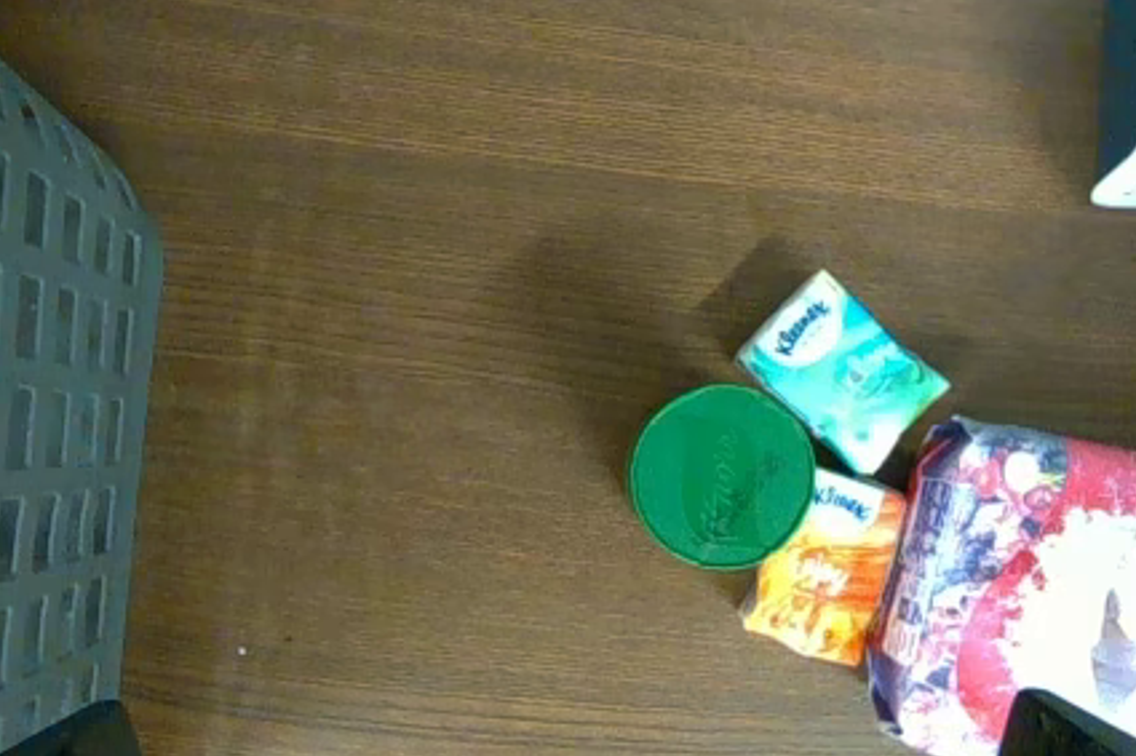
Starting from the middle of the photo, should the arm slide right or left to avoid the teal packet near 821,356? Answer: Left
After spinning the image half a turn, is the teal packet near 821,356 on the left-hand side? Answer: Yes
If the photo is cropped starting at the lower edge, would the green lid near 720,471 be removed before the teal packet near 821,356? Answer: Yes
